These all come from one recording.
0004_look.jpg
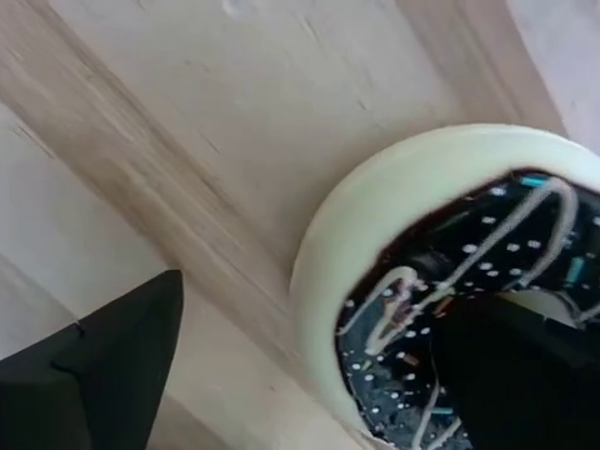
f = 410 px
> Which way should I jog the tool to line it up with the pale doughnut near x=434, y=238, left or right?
right
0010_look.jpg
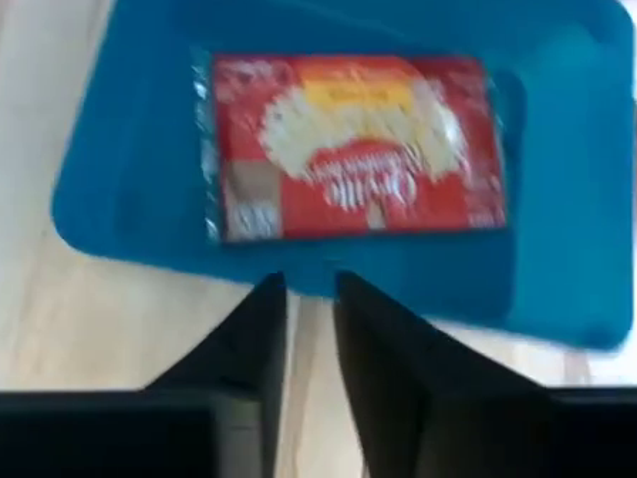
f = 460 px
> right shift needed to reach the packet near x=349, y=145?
Yes.
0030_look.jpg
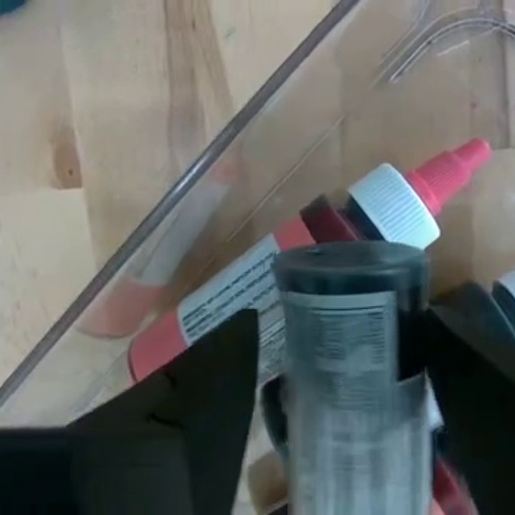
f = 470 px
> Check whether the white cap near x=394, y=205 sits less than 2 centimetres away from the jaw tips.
No.
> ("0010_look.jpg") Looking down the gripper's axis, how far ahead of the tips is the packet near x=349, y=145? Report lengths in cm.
14.9
